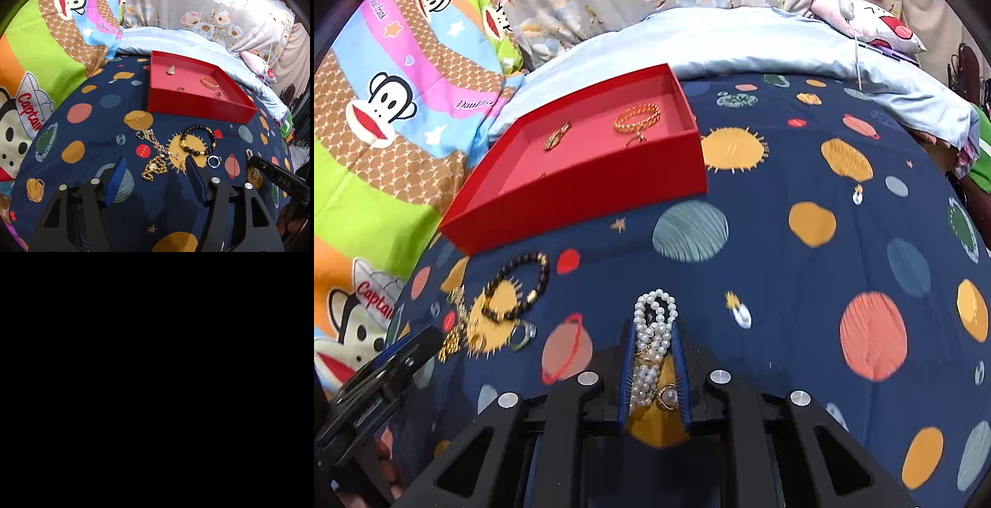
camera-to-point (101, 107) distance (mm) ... 195
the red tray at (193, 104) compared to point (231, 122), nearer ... red tray at (193, 104)
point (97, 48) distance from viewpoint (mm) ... 297
